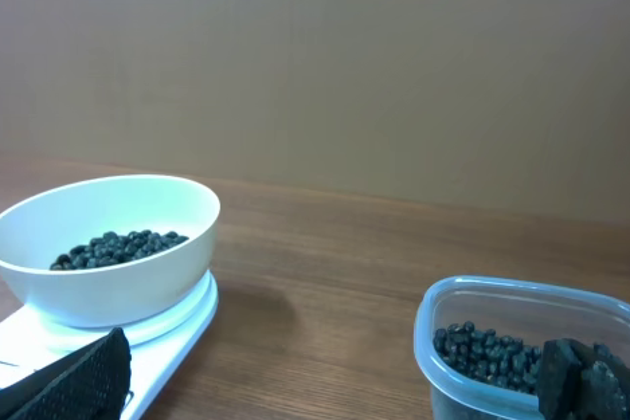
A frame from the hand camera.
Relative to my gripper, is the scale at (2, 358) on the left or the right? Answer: Left.
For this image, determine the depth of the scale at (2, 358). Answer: About 30.8 cm.
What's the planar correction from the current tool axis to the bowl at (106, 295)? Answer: 15.7 cm to the left, 10.7 cm down.
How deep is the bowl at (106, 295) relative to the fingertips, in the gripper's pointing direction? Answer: About 16.2 cm.
